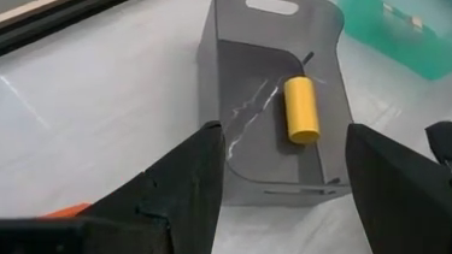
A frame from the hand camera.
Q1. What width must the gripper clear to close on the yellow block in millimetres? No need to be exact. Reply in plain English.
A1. The yellow block measures 29 mm across.

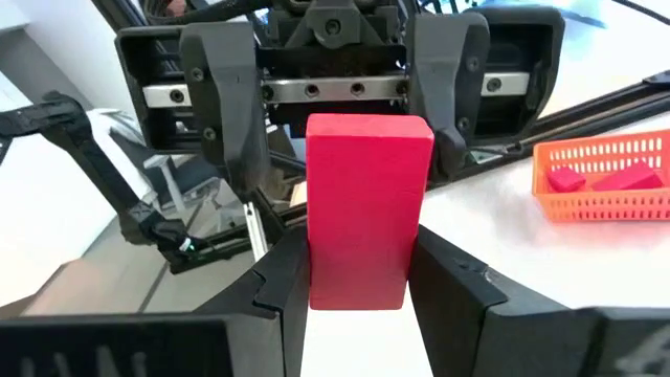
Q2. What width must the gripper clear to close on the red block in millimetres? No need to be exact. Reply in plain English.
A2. The red block measures 30 mm across.

